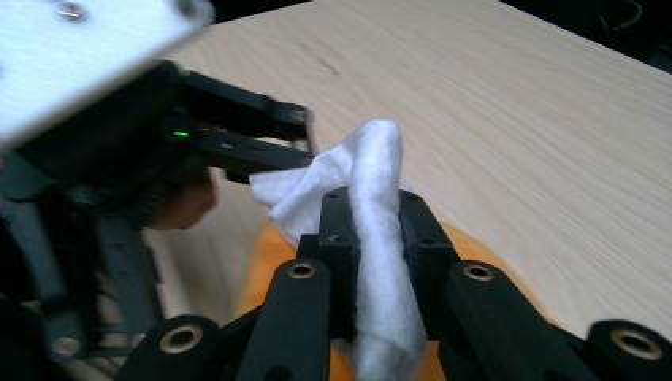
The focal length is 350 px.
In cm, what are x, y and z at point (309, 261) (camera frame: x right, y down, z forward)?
(-0.5, 1.5, 7.1)

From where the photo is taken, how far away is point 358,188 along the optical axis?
0.304ft

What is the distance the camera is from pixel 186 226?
7.08 inches

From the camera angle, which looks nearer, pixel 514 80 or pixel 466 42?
pixel 514 80

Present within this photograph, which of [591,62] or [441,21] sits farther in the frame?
[441,21]

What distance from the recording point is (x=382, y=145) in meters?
0.10

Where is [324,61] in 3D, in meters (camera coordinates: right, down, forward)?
(-0.014, -0.155, 0.415)

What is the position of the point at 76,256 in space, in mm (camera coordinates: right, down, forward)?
(-91, 23, 120)

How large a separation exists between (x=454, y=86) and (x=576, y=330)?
0.27 m

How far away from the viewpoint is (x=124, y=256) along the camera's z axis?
118mm

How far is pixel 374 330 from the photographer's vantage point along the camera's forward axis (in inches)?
2.86

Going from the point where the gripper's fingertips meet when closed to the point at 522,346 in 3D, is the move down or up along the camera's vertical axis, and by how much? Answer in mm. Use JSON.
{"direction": "down", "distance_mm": 16}

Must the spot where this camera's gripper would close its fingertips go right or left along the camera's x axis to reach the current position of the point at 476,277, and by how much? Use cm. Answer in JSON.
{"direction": "right", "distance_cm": 1.8}

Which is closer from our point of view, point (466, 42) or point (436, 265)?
point (436, 265)

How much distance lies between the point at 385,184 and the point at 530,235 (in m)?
0.21

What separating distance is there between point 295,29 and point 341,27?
0.207ft

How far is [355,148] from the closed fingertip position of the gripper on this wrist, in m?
0.02

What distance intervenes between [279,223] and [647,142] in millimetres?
384

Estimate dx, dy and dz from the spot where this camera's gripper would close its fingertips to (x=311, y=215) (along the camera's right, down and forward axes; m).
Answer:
(-0.017, 0.002, 0.001)

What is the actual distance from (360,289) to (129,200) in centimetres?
9.5

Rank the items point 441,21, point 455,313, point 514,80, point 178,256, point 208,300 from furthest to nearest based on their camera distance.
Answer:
point 441,21
point 514,80
point 178,256
point 208,300
point 455,313

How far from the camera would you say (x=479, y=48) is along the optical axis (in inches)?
17.29

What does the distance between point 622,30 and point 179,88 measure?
178.2cm

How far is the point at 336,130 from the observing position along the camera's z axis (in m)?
0.33

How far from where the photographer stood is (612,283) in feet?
0.76

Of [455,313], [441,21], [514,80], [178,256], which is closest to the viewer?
[455,313]

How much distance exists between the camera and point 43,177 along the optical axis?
0.370 ft
